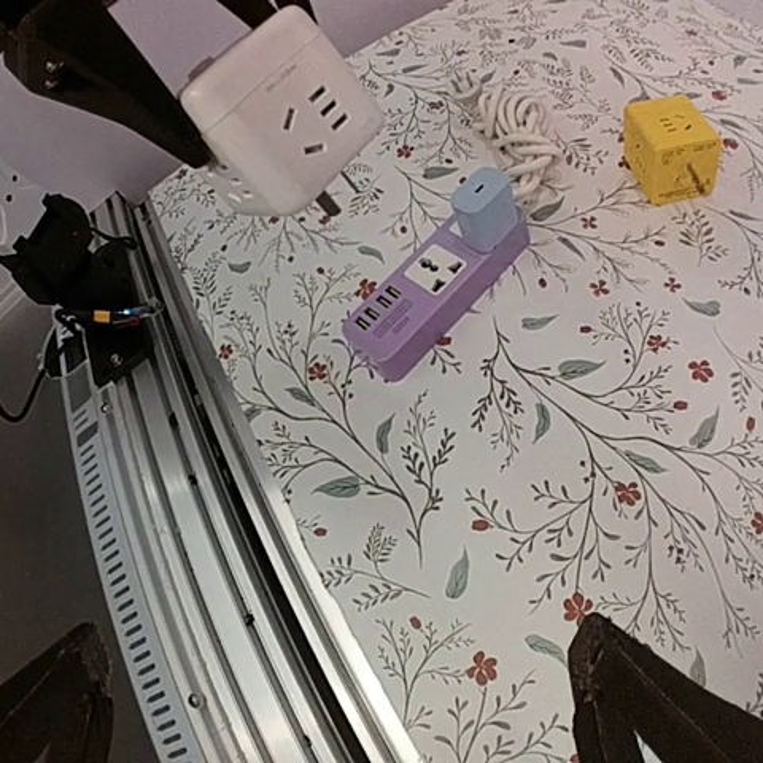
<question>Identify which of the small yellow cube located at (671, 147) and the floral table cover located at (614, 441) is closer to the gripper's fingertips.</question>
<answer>floral table cover</answer>
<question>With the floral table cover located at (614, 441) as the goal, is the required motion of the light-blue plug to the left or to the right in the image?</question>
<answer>right</answer>
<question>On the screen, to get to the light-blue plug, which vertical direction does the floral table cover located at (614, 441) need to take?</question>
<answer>up</answer>
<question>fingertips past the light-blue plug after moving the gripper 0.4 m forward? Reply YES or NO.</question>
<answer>YES.</answer>
